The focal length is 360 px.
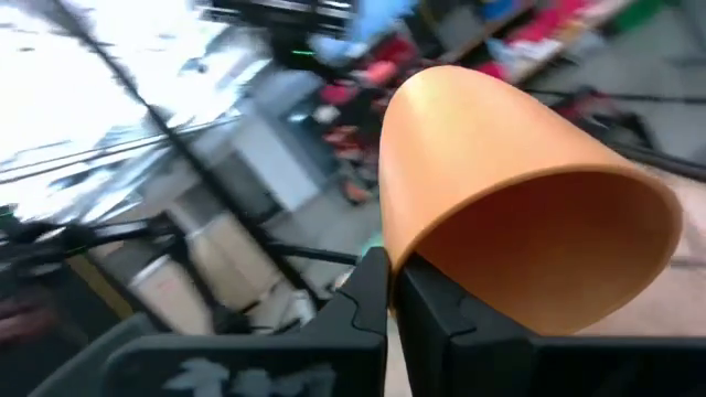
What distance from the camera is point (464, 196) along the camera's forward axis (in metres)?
0.09

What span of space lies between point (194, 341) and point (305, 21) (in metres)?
0.48

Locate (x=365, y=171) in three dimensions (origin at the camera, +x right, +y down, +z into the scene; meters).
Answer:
(0.082, -0.208, 2.586)

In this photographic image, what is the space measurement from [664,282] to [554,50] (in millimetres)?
2233

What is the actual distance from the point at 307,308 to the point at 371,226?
3217mm

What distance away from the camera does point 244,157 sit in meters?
5.24

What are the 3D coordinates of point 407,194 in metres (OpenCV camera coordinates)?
(0.015, -0.002, 0.103)

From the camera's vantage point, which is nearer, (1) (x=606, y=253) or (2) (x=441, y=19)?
(1) (x=606, y=253)

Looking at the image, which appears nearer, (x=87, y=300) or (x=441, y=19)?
(x=87, y=300)

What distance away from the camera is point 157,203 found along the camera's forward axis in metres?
4.59

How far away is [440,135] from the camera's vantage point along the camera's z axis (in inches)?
4.41

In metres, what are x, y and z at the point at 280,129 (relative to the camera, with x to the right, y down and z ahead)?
(-1.071, -1.032, 5.216)

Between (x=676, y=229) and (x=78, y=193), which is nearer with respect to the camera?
(x=676, y=229)

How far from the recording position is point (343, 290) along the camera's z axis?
0.07 m

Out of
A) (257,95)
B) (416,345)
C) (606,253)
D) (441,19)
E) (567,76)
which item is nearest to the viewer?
(416,345)

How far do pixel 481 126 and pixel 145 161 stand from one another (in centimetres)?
528.2

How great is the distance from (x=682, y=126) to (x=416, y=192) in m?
2.99

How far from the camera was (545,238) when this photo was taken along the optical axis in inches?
5.49

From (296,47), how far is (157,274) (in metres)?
3.17

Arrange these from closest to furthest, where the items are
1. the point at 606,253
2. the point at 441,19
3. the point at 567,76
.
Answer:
1. the point at 606,253
2. the point at 567,76
3. the point at 441,19

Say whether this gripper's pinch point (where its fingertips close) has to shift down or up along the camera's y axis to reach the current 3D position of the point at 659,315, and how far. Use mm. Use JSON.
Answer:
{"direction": "down", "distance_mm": 110}

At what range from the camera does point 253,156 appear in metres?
5.24

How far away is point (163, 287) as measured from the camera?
3062mm

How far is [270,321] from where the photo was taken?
3683mm

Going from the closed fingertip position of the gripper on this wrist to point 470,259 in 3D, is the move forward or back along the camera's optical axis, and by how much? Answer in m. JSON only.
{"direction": "forward", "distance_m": 0.039}

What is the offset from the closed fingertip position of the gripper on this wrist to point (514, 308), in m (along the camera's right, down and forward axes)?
(0.050, 0.022, 0.025)

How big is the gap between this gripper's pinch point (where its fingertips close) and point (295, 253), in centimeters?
78.4
